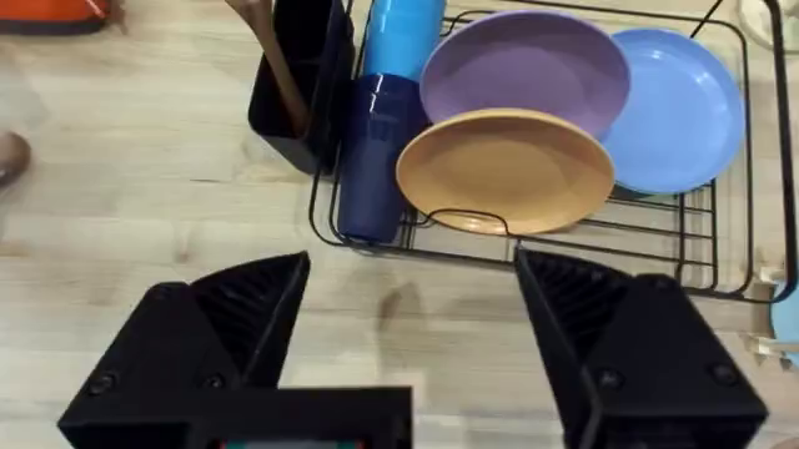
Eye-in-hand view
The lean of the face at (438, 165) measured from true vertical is 19 deg.
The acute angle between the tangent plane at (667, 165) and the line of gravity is 78 deg.
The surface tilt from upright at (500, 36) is 6 deg.
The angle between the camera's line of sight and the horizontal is 77 deg.
